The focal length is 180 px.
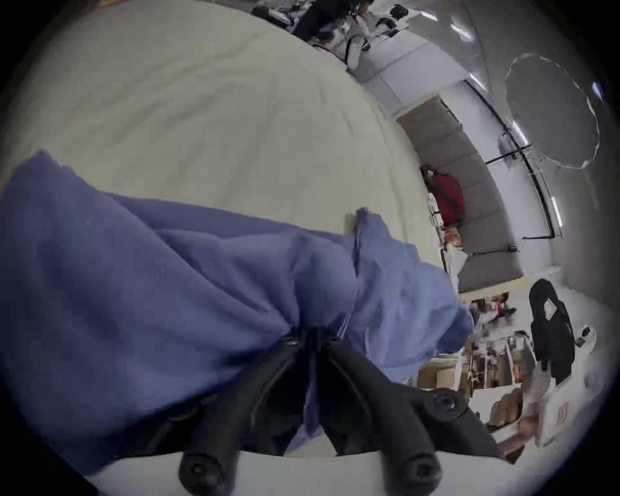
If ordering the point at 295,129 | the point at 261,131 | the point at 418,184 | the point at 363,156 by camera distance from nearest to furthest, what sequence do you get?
1. the point at 261,131
2. the point at 295,129
3. the point at 363,156
4. the point at 418,184

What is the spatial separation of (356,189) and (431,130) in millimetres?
1031

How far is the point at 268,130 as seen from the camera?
0.456 ft

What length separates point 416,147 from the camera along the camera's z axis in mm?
838

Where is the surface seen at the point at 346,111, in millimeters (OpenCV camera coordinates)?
(69, -266, 289)

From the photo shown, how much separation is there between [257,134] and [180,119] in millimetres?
65

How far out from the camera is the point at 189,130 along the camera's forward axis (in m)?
0.09

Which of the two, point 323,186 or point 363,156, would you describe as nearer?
point 323,186

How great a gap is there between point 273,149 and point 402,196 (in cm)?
30.4

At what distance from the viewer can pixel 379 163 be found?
30.4 cm

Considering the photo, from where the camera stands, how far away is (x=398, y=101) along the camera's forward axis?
6.105ft

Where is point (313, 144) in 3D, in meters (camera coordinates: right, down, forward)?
(0.003, -0.110, 0.176)

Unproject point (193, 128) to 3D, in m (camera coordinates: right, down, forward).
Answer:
(-0.081, -0.083, 0.093)

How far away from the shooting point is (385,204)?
0.26m

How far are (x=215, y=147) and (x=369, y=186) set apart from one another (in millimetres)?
199

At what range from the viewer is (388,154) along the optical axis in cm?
37.3

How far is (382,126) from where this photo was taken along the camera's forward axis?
480mm

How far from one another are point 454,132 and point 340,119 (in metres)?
0.93

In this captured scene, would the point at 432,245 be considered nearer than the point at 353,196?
No

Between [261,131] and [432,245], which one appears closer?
[261,131]

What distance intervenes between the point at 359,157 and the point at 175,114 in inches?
9.30

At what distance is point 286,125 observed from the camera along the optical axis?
6.15 inches

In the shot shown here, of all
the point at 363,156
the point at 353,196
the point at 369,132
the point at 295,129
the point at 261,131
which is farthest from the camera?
the point at 369,132
